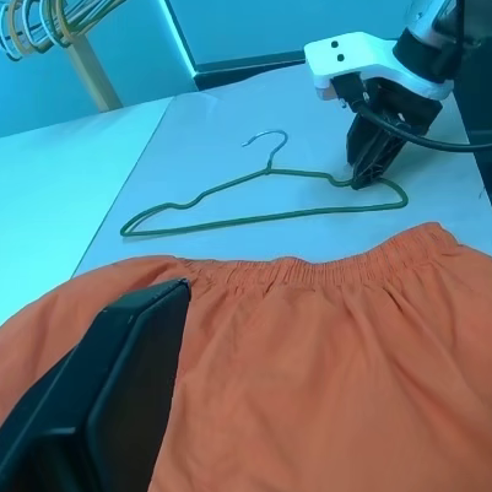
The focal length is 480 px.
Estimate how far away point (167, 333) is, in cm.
9.1
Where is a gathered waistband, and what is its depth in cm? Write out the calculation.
Location: (415, 246)
Endpoints: (208, 281), (457, 243)
Apparent size = sqrt((457 - 208)^2 + (281 - 243)^2) = 252 px
True size: about 18.2 cm
Depth = focal length * true size / apparent size = 480 * 18.2 / 252 = 34.7 cm
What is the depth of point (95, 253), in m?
0.471
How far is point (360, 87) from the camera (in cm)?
36.5
